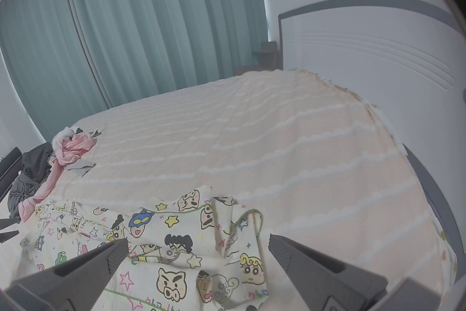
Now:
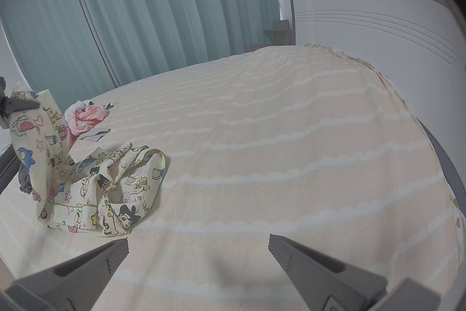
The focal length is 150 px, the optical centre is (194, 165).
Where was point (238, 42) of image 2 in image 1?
[227, 63]
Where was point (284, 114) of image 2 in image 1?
[263, 162]
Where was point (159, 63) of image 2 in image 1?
[148, 85]
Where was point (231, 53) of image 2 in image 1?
[220, 76]
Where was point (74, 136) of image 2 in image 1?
[61, 166]
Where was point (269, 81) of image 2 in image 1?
[252, 118]
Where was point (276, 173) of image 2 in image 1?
[248, 234]
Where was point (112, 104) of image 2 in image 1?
[99, 132]
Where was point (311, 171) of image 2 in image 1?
[282, 234]
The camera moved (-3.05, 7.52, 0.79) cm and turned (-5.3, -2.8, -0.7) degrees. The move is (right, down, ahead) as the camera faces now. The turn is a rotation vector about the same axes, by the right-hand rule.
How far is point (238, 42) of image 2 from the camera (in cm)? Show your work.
Same point in image 1: (227, 63)
Lens distortion: too large to triangulate
Depth by eye: about 113.8 cm
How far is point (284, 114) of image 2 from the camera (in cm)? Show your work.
Same point in image 1: (263, 162)
Lens distortion: too large to triangulate
Depth by eye: about 27.8 cm
